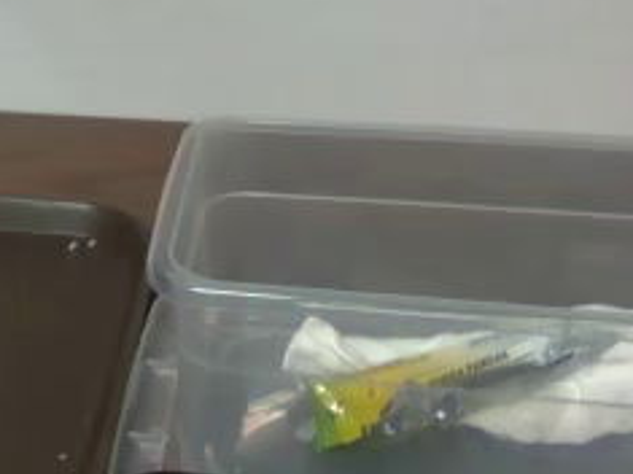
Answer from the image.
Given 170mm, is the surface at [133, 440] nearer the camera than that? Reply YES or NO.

NO

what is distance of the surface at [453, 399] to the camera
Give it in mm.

324mm

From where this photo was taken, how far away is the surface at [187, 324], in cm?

26.5cm

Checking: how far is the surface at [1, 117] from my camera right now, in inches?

23.6in

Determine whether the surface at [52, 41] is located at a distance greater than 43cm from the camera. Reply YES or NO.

YES

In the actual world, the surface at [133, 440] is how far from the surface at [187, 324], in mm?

93mm

